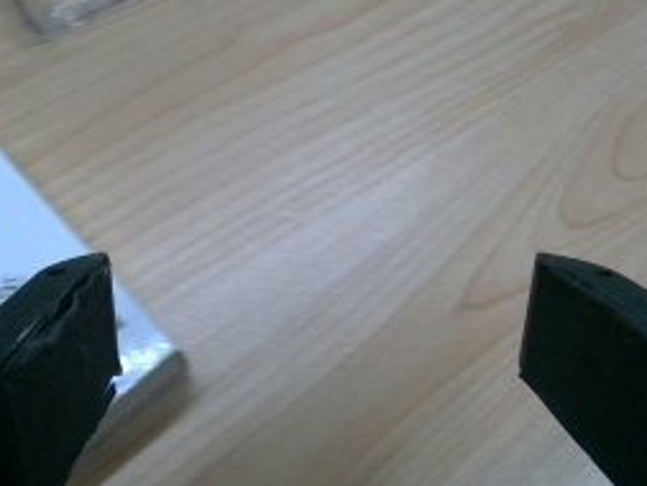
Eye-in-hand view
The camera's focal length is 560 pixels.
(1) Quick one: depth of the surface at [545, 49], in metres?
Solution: 0.222 m.
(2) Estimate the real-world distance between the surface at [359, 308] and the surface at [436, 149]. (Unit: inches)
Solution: 2.6 in.
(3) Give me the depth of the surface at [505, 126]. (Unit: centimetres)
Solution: 19.7 cm.
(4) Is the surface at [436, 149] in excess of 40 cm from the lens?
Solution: No.
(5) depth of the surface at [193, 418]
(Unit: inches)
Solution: 5.2 in.
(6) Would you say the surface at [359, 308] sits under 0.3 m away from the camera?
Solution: Yes.
